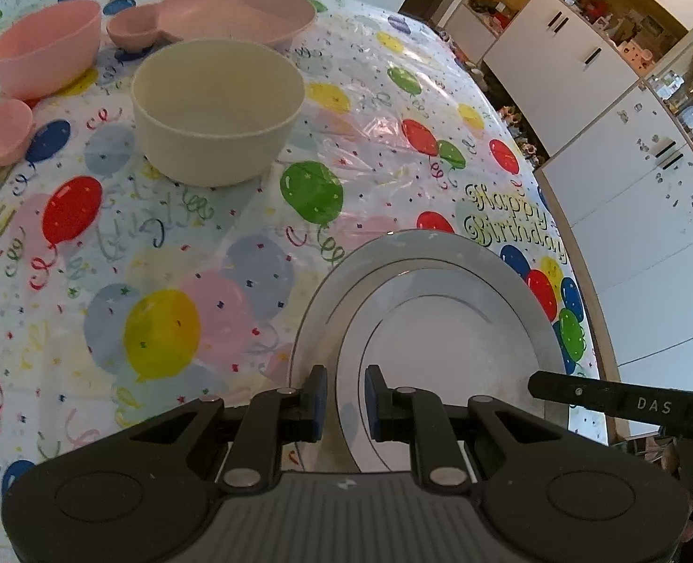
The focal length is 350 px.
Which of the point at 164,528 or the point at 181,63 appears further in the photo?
the point at 181,63

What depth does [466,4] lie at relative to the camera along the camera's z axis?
2080 mm

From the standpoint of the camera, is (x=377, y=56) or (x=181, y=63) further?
(x=377, y=56)

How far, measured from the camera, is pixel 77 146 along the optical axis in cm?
18.4

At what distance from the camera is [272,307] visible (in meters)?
0.197

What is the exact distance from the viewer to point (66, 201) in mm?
169

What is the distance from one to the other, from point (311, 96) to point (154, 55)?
15.1 cm

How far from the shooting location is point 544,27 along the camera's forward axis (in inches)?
60.47

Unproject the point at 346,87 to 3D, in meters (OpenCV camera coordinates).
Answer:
(0.000, -0.192, 0.311)

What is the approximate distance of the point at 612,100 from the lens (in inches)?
50.87

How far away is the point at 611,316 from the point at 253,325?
6.390 ft

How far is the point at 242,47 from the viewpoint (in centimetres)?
20.4

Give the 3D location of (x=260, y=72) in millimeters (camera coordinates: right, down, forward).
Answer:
(-61, -150, 214)

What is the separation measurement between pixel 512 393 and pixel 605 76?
2.084m

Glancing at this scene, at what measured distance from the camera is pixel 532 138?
188.7 cm

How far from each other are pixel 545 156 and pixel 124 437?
231.3cm

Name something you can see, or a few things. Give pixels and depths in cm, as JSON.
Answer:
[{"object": "balloon-print tablecloth", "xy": [171, 278], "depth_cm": 18.0}, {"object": "smaller plate", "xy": [443, 343], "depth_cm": 20.0}, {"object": "cream bowl", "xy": [218, 113], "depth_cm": 23.1}, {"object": "larger plate", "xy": [321, 306], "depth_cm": 16.8}]

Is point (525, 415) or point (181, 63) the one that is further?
point (181, 63)
